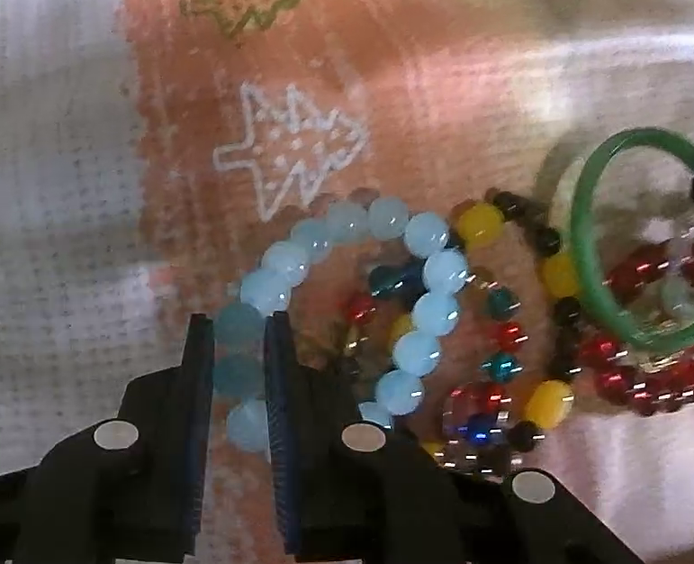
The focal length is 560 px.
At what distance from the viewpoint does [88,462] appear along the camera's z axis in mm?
67

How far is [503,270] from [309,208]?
0.203 feet

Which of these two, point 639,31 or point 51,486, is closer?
point 51,486

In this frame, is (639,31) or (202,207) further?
(639,31)

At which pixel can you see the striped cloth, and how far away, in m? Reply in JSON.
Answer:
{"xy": [47, 53], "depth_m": 0.140}

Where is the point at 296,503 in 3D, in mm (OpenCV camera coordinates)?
(-6, 30, 70)

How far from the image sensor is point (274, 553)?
0.131 metres

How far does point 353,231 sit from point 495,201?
0.159 ft

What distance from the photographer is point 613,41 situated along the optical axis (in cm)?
17.7

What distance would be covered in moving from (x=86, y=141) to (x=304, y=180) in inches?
2.36

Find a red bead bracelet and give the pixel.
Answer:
(652, 397)

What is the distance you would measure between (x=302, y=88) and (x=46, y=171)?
73mm

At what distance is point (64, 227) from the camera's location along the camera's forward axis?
0.421 ft

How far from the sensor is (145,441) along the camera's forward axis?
0.249 feet

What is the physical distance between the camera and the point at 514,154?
0.548 ft

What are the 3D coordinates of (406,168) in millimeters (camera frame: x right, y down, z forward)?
(18, -32, 157)

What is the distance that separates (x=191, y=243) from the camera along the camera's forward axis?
14.1 centimetres

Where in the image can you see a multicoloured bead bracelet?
[498,370]

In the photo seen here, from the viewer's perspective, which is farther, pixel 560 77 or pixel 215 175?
pixel 560 77

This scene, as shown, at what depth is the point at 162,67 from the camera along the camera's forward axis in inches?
5.56

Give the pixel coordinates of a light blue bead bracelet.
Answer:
[418, 307]
